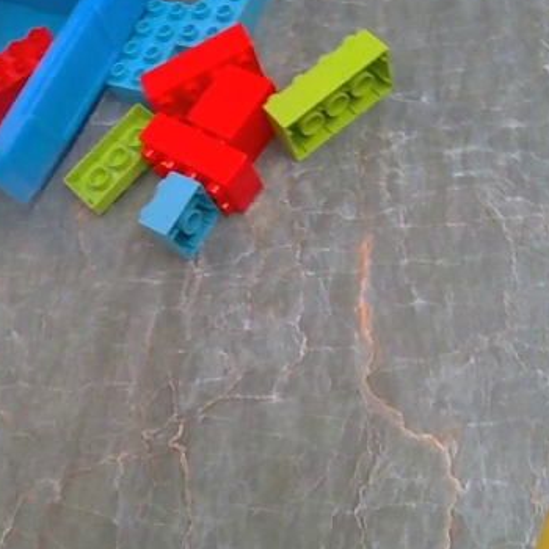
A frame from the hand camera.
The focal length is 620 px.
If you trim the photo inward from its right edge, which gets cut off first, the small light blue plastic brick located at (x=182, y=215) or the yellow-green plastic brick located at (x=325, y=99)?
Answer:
the yellow-green plastic brick
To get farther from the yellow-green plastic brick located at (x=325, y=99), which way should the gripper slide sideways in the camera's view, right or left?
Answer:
left
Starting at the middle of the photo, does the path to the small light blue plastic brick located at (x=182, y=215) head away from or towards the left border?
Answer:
towards
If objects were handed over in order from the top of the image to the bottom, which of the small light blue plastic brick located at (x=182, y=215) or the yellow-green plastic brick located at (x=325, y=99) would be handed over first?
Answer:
the yellow-green plastic brick
